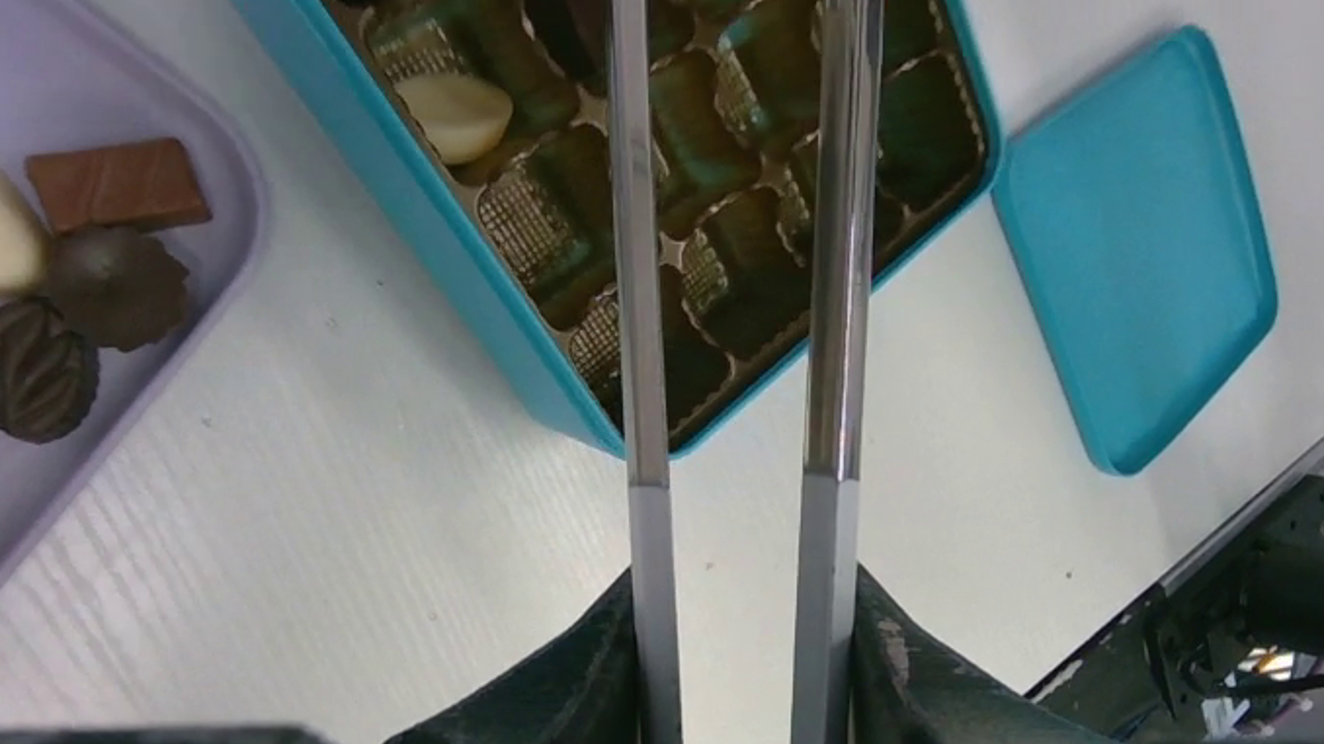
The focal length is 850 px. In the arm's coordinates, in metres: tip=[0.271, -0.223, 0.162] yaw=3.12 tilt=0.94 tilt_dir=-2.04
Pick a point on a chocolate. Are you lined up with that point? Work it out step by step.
Chocolate: pixel (34, 364)
Where the gripper would land if lowered vertically: (512, 496)
Offset right in the image ≈ -0.120 m
Offset up in the image ≈ 0.040 m
Image right, in the arm's axes = (cos(yaw), sin(yaw)) = (cos(3.12), sin(3.12)) = (-1.000, 0.022)
Image up, in the arm's axes = (-sin(yaw), cos(yaw)) = (-0.022, -1.000)
Move = offset right × image right + offset up × image up = -0.120 × (-1.000, 0.022) + 0.040 × (-0.022, -1.000) = (0.119, -0.043) m
Goal = tip + move = (0.271, -0.223) + (0.119, -0.043) = (0.390, -0.266) m
Length of the move = √(0.119² + (-0.043)²) = 0.127 m
Lined up (within 0.02 m)? 0.127 ≥ 0.02, so no
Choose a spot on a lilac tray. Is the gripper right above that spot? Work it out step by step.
Lilac tray: pixel (40, 81)
Where the gripper would land if lowered vertically: (512, 496)
Offset right in the image ≈ -0.117 m
Offset up in the image ≈ 0.111 m
Image right, in the arm's axes = (cos(yaw), sin(yaw)) = (cos(3.12), sin(3.12)) = (-1.000, 0.022)
Image up, in the arm's axes = (-sin(yaw), cos(yaw)) = (-0.022, -1.000)
Move = offset right × image right + offset up × image up = -0.117 × (-1.000, 0.022) + 0.111 × (-0.022, -1.000) = (0.115, -0.114) m
Goal = tip + move = (0.271, -0.223) + (0.115, -0.114) = (0.386, -0.337) m
Length of the move = √(0.115² + (-0.114)²) = 0.162 m
Lined up (within 0.02 m)? 0.162 ≥ 0.02, so no
